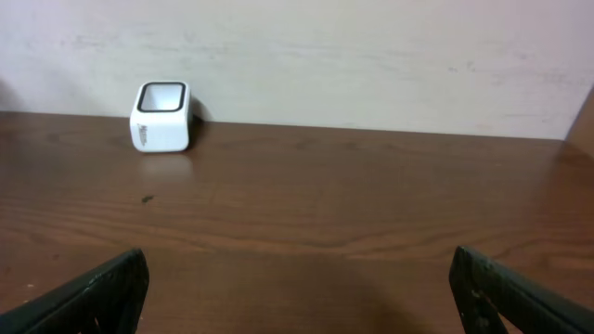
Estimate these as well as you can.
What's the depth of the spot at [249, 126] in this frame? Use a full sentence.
The camera is separated from the spot at [249, 126] by 59.5 cm.
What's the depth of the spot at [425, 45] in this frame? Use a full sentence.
The camera is separated from the spot at [425, 45] by 51.3 cm.
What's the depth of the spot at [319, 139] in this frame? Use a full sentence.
The camera is separated from the spot at [319, 139] by 56.0 cm.
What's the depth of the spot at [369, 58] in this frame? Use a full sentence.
The camera is separated from the spot at [369, 58] by 52.7 cm.
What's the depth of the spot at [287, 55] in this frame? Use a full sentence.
The camera is separated from the spot at [287, 55] by 53.1 cm.
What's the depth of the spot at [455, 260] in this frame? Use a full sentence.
The camera is separated from the spot at [455, 260] by 9.4 cm.
